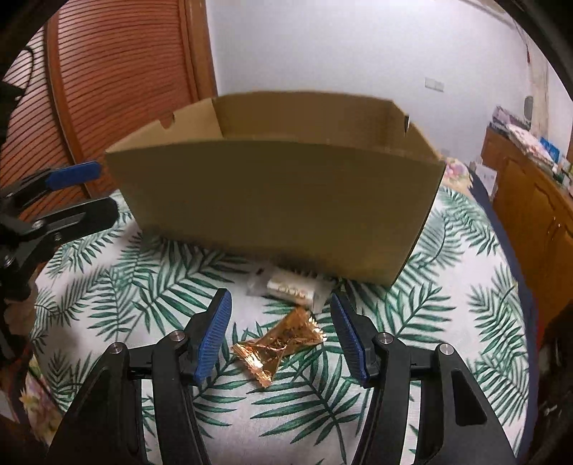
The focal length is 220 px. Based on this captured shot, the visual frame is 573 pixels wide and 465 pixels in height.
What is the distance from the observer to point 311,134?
327 millimetres

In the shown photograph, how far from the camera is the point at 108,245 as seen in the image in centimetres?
24.5

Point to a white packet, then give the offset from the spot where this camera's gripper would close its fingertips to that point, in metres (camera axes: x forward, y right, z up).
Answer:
[292, 290], offset (0.043, 0.008, -0.006)

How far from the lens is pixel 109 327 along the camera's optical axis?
0.518 feet

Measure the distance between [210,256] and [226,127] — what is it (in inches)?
10.34

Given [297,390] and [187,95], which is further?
[187,95]

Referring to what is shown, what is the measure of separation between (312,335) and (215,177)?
0.137 metres

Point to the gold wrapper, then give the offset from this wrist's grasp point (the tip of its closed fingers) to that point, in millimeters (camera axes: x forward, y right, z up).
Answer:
[279, 343], offset (7, -2, -35)

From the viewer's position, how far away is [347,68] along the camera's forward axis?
4.398 ft

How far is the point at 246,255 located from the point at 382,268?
4.96 inches

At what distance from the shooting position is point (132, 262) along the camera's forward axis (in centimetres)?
22.0

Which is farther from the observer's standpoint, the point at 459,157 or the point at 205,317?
the point at 459,157

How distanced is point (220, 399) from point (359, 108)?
1.238ft

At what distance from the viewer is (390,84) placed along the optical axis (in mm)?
1306

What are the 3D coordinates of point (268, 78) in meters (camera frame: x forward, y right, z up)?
(1.609, -0.114, 1.429)

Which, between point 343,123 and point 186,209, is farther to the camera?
point 343,123

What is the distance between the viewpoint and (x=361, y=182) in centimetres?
11.8

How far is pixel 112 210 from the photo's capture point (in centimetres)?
9.4

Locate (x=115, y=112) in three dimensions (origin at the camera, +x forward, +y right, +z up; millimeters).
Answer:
(554, -627, 472)
